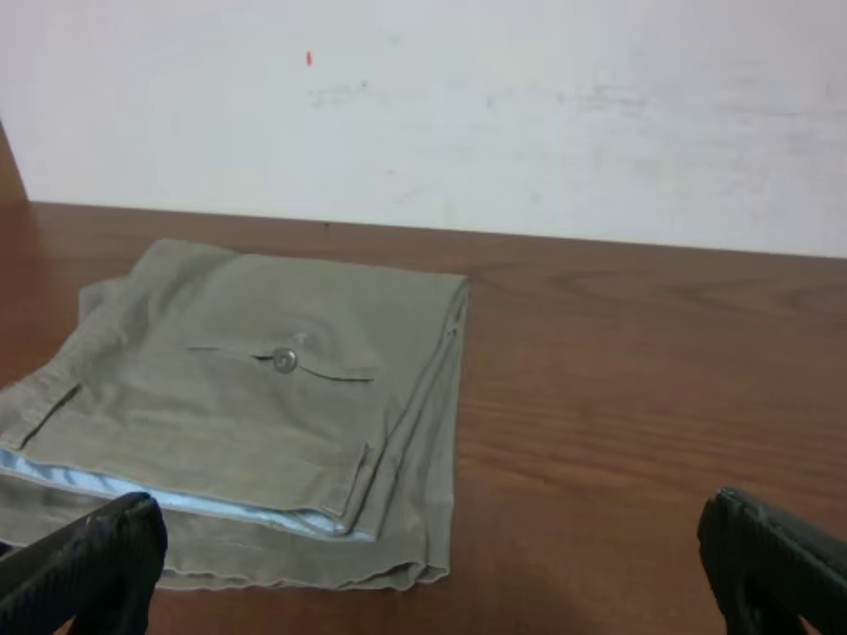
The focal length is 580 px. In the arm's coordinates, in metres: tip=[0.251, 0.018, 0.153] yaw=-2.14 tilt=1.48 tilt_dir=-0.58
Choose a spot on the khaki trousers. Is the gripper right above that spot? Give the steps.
Khaki trousers: pixel (247, 397)
Going straight down, the gripper lands: below the picture
Error right in the picture: about -0.102 m
Error up in the picture: about 0.196 m
Picture right, in the arm's axes = (cos(yaw), sin(yaw)) = (cos(-2.14), sin(-2.14)) = (-0.539, -0.842)
Picture up, in the arm's axes = (-sin(yaw), cos(yaw)) = (0.842, -0.539)
Move = error right * picture right + error up * picture up = -0.102 * (-0.539, -0.842) + 0.196 * (0.842, -0.539) = (0.220, -0.020) m
Target = tip + move = (0.251, 0.018) + (0.220, -0.020) = (0.471, -0.002) m
Distance to move = sqrt(0.220^2 + (-0.020)^2) = 0.221 m
Lined up (within 0.02 m)? 0.221 >= 0.02, so no
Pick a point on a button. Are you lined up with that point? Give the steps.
Button: pixel (284, 360)
Going straight down, the gripper lands: below the picture
Error right in the picture: about -0.089 m
Error up in the picture: about 0.236 m
Picture right, in the arm's axes = (cos(yaw), sin(yaw)) = (cos(-2.14), sin(-2.14)) = (-0.539, -0.842)
Picture up, in the arm's axes = (-sin(yaw), cos(yaw)) = (0.842, -0.539)
Move = error right * picture right + error up * picture up = -0.089 * (-0.539, -0.842) + 0.236 * (0.842, -0.539) = (0.247, -0.052) m
Target = tip + move = (0.251, 0.018) + (0.247, -0.052) = (0.498, -0.034) m
Distance to move = sqrt(0.247^2 + (-0.052)^2) = 0.252 m
Lined up (within 0.02 m)? 0.252 >= 0.02, so no
